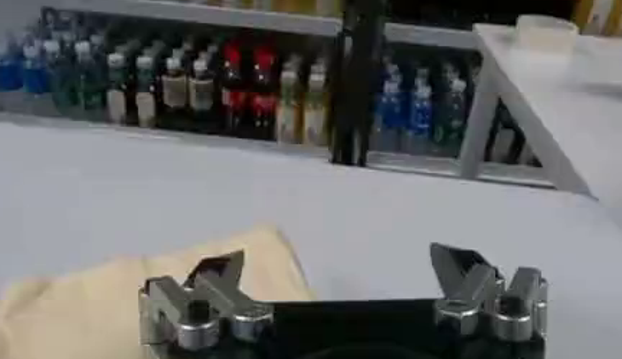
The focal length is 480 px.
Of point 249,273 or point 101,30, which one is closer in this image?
point 249,273

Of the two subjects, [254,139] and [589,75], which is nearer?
[589,75]

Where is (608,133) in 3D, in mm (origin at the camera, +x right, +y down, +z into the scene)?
(337, -52, 523)

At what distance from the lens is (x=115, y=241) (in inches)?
12.28

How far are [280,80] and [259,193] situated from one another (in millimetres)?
839

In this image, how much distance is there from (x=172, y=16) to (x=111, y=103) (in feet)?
0.960

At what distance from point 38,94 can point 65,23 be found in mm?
250

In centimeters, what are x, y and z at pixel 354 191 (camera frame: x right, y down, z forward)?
(3.5, 0.9, 38.3)

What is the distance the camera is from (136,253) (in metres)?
0.306

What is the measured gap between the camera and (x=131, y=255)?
0.994ft

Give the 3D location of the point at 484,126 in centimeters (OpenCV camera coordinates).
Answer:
(35.3, -10.8, 95.3)

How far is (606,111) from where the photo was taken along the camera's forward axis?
1.898ft

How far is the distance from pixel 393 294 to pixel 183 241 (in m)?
0.140

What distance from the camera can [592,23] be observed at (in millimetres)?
1037

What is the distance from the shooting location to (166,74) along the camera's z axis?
1.174 m

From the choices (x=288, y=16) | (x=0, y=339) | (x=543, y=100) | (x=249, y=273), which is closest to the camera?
(x=0, y=339)

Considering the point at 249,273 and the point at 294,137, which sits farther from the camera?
the point at 294,137

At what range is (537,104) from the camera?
0.579m

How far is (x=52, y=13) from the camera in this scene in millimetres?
1404

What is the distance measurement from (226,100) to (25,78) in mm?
501

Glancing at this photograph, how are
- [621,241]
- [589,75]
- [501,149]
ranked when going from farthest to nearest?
[501,149] > [589,75] > [621,241]

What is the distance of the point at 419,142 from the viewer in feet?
3.941

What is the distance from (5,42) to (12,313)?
3.933 feet
